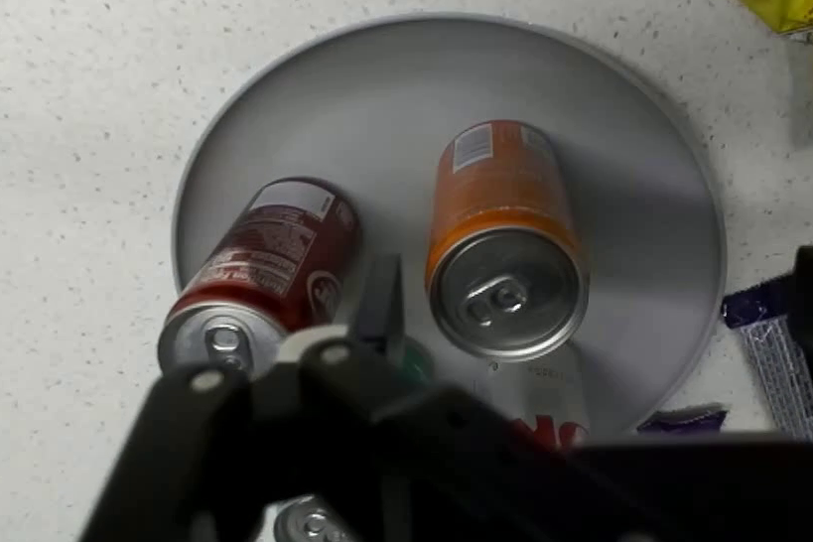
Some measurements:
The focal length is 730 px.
Would it be a mistake to describe the red can seen at [262, 291] as being to the left of the orange can seen at [505, 278] in this photo?
[1] no
[2] yes
-> 1
Reading the scene right to left like a line of text, which comes first, the red can seen at [262, 291] or the orange can seen at [505, 278]?
[1] the red can
[2] the orange can
-> 2
